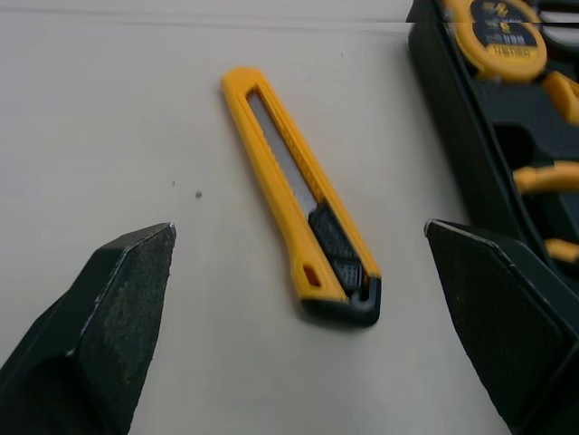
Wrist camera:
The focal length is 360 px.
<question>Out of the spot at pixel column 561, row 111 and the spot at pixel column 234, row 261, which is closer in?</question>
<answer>the spot at pixel column 234, row 261</answer>
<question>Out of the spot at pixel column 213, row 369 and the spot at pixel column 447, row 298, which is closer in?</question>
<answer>the spot at pixel column 447, row 298</answer>
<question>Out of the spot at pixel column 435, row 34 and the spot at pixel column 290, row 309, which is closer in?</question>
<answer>the spot at pixel column 290, row 309</answer>
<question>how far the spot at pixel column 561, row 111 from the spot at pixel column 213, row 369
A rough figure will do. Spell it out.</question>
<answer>eight inches</answer>
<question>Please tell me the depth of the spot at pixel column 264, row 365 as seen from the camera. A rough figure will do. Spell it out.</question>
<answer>five inches</answer>
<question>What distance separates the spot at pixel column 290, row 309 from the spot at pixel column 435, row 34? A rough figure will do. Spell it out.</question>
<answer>six inches</answer>
